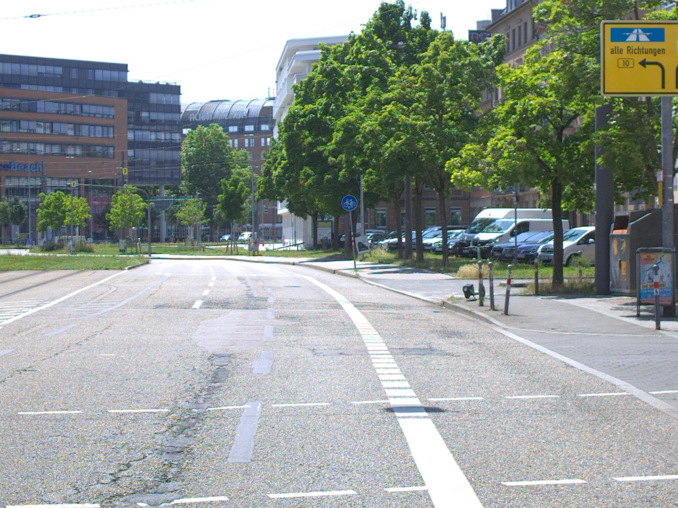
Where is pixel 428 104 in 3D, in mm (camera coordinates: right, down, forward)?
(3401, -5670, 57263)

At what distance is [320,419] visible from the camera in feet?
39.5

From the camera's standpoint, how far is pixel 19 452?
10387mm

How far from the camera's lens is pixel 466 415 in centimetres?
1225

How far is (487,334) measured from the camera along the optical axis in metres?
22.7

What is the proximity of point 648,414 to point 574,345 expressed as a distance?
311 inches

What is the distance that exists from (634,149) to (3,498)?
68.5 feet

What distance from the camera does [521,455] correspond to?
10.2m

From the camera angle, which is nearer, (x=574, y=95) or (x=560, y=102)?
(x=574, y=95)

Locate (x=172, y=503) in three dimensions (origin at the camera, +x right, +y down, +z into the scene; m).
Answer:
(-0.95, 1.42, 8.60)

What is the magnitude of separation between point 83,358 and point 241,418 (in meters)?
6.10

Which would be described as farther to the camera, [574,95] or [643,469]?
[574,95]

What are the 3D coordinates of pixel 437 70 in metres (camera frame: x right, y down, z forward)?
(3.56, -6.62, 54.50)

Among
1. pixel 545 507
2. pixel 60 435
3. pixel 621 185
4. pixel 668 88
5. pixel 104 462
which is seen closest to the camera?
pixel 545 507

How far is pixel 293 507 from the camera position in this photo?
8402 mm

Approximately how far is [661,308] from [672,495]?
63.2ft

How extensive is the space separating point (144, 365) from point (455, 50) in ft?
134

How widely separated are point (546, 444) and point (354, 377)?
15.9 feet

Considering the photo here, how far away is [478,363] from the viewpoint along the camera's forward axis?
17077 mm

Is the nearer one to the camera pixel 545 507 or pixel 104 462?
pixel 545 507

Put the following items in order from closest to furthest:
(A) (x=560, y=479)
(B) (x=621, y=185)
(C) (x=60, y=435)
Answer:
(A) (x=560, y=479) → (C) (x=60, y=435) → (B) (x=621, y=185)

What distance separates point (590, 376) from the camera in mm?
15548

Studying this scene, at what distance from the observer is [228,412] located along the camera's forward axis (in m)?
12.5
